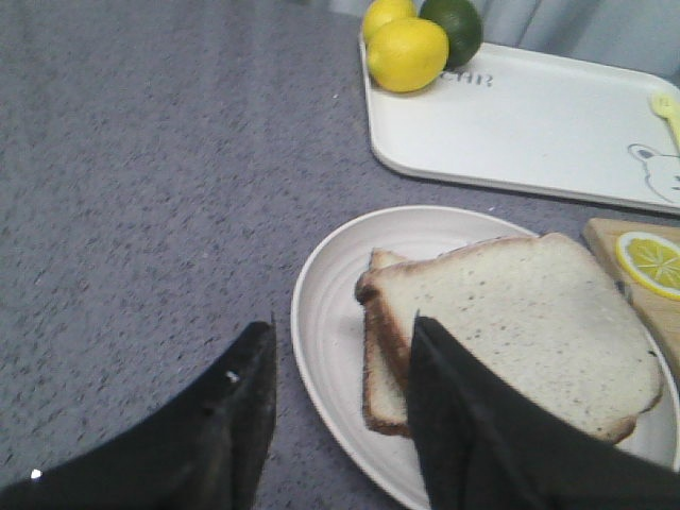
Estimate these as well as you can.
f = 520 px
- Q: distance between the spot at <526, 301> and the spot at <109, 476> (centimetres)? No need to be exact. Leave out the unit.
= 22
- Range to the spot at <526, 301> (centimetres)? No need to be exact. Leave out the unit.
= 25
- which is deeper the spot at <532, 242> or the spot at <210, 465>
= spot at <532, 242>
